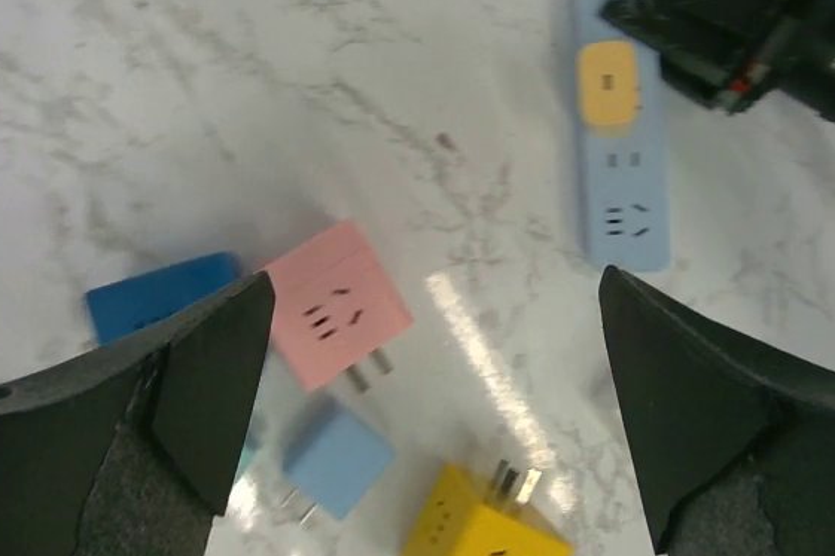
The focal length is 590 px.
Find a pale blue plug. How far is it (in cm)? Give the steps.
Pixel: (335, 463)
Edge pixels: (307, 495), (367, 424)
Size in the image = √((367 - 307)² + (495 - 424)²) = 93 px
True size ≈ 4.4 cm
Distance from the camera = focal length × true size / size in the image = 590 × 4.4 / 93 = 27.9 cm
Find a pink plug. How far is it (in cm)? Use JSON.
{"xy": [335, 321], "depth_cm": 26.3}
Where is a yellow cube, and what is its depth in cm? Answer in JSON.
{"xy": [484, 529], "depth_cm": 27.1}
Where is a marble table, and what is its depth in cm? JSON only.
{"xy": [255, 31], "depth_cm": 32.3}
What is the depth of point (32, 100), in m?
0.29
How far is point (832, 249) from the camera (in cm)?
40.4
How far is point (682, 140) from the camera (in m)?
0.38
